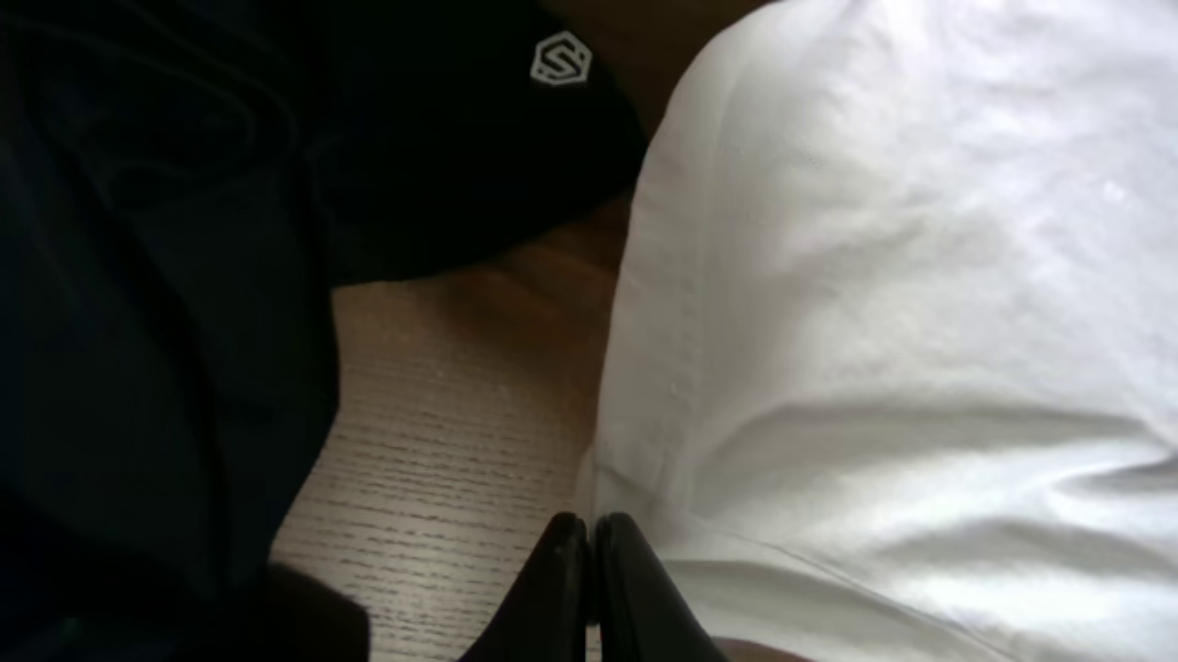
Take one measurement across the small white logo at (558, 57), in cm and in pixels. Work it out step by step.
Physical size ~ 1.7 cm
Endpoints: (536, 53), (590, 65)
Size in pixels = sqrt((590 - 536)**2 + (65 - 53)**2) = 55 px
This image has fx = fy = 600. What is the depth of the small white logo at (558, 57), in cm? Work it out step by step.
Distance from the camera = focal length * physical size / size in pixels = 600 * 1.7 / 55 = 18.5 cm
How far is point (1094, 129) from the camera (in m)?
0.20
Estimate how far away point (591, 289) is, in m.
0.20
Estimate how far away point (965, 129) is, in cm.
19.7
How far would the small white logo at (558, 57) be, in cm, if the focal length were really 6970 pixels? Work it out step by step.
Distance from the camera = focal length * physical size / size in pixels = 6970 * 1.7 / 55 = 215.4 cm
